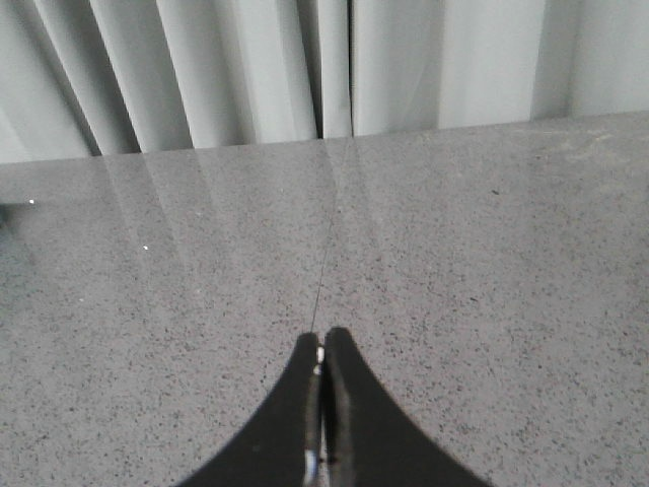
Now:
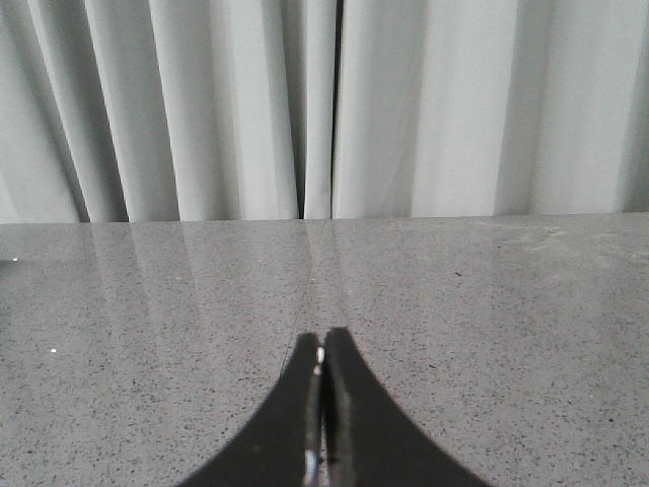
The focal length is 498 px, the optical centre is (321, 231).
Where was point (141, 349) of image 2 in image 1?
[170, 294]
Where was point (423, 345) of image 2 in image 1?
[462, 276]
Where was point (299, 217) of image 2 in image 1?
[318, 136]
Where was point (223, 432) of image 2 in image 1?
[262, 380]
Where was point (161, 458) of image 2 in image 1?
[202, 410]
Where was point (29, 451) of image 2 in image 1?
[71, 409]
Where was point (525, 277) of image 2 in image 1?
[569, 191]
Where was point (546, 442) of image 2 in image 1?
[601, 379]
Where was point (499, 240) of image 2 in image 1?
[538, 150]
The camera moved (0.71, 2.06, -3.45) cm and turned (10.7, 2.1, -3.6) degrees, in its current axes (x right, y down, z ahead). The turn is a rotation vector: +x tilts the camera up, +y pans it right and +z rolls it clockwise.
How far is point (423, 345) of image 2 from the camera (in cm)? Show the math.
Match in image 1: (462, 276)
Lens distortion: small
Without the rotation = (462, 276) rotated by (-10.7, -2.1, 3.6) degrees = (441, 380)
Disparity in y = 380 - 345 = 35 px
Pixels from centre = 380 - 231 = 149 px
Depth = (focal length × move down - pixels from centre × move ahead) / disparity = (498 × 2.06 - 149 × (-3.45)) / 35 = (1025.88 - (-514.05)) / 35 = 1539.93 / 35 = 44.0 cm
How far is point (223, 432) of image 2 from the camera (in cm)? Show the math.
Match in image 1: (262, 380)
Lens distortion: small
Without the rotation = (262, 380) rotated by (-10.7, -2.1, 3.6) degrees = (225, 485)
Disparity in y = 485 - 432 = 53 px
Pixels from centre = 485 - 231 = 254 px
Depth = (focal length × move down - pixels from centre × move ahead) / disparity = (498 × 2.06 - 254 × (-3.45)) / 53 = (1025.88 - (-876.3)) / 53 = 1902.18 / 53 = 35.9 cm
